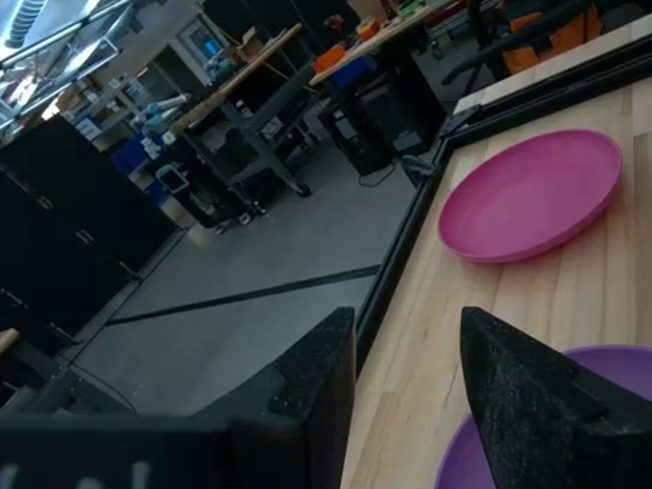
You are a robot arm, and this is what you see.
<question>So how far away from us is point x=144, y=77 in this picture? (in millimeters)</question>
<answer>4966mm</answer>
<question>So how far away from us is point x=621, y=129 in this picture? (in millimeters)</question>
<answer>469mm</answer>
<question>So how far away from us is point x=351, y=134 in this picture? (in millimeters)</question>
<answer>3250mm</answer>
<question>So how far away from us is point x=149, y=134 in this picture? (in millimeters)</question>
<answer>3941mm</answer>
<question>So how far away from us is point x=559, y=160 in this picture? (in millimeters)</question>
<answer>486mm</answer>
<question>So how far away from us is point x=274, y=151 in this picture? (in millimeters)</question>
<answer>4203mm</answer>
